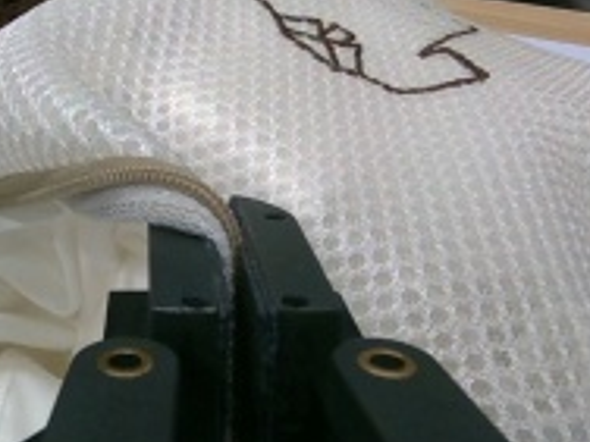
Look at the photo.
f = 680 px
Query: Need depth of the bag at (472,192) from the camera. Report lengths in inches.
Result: 5 in.
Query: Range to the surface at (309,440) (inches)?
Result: 3 in.
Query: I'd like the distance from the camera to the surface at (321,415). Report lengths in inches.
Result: 3 in.
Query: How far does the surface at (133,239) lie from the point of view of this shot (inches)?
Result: 5 in.
